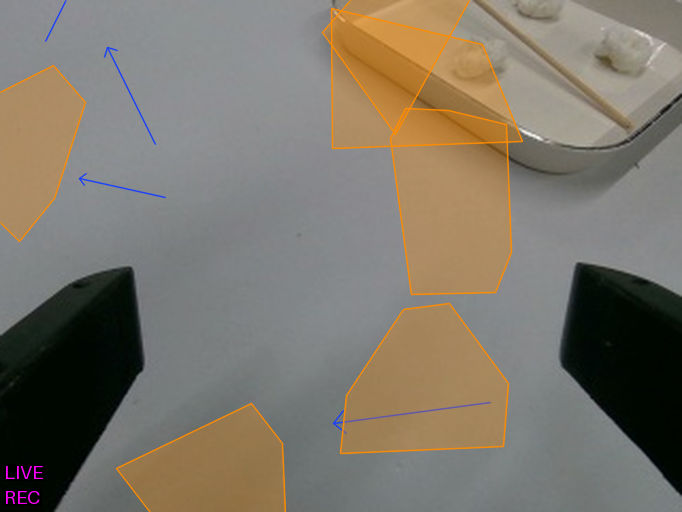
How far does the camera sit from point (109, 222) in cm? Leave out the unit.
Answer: 15.6
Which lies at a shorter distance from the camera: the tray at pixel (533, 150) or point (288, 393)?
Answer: point (288, 393)
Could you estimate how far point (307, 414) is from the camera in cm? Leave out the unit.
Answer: 12.6
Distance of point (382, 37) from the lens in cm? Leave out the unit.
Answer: 23.6
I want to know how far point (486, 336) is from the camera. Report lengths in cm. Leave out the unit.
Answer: 14.6
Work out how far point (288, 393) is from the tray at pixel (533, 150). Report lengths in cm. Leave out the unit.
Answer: 12.6
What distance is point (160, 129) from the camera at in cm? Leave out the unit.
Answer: 18.6
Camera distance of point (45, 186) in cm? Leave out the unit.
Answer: 16.3
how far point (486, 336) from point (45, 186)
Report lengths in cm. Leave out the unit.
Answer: 16.3
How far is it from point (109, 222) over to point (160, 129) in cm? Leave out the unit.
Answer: 5.1
